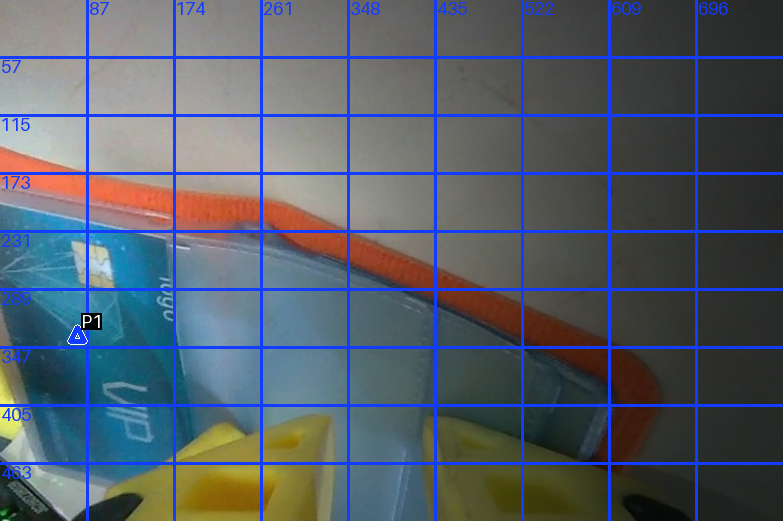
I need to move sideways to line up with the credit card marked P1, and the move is 7.2 centimeters left.
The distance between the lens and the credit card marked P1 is 12.0 centimeters.
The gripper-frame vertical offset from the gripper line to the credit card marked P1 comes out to 0.2 centimeters up.
